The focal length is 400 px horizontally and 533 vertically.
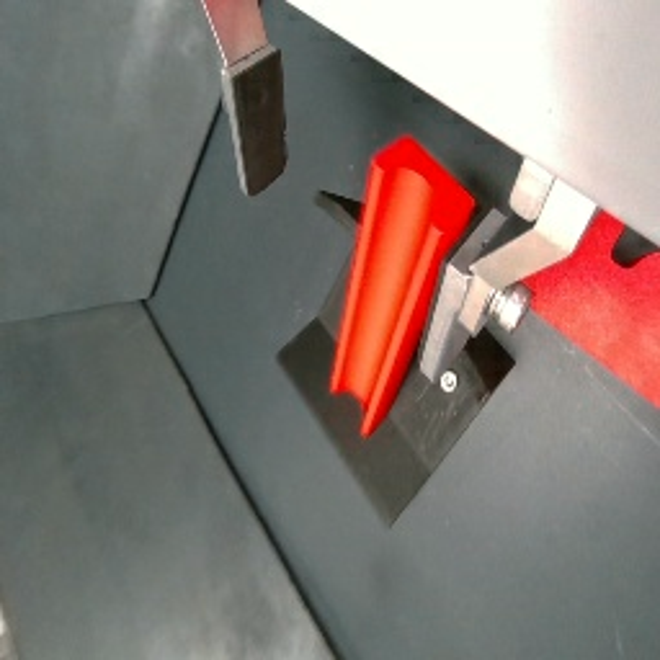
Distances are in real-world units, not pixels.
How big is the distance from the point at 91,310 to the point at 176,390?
0.419 ft

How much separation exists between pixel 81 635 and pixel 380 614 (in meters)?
0.246

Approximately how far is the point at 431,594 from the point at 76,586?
297mm

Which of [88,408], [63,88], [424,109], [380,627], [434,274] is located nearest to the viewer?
[434,274]

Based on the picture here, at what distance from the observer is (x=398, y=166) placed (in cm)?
16.3

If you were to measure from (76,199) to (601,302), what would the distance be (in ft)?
1.399

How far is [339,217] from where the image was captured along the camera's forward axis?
0.228 meters

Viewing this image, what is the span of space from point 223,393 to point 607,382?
30.4 centimetres

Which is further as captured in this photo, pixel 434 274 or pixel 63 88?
pixel 63 88

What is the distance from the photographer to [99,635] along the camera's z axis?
1.080 ft

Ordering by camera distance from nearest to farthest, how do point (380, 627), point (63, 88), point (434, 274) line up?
1. point (434, 274)
2. point (380, 627)
3. point (63, 88)

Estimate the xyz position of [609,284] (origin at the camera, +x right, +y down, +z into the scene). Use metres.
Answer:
(0.124, -0.015, 0.173)

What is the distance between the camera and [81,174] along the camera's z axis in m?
0.376

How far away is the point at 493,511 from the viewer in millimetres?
254

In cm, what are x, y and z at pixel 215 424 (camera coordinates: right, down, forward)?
(-10.5, 7.0, 39.5)

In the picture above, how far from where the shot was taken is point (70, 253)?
16.05 inches

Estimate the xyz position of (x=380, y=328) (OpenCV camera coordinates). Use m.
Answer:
(0.033, 0.000, 0.228)

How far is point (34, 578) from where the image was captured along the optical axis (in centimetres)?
34.6

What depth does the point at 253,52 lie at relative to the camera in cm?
13.8

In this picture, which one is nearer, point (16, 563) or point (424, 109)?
point (424, 109)

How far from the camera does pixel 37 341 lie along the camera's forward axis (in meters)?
0.428

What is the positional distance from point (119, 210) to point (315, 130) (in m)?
0.211

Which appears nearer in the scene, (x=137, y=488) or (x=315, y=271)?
(x=315, y=271)
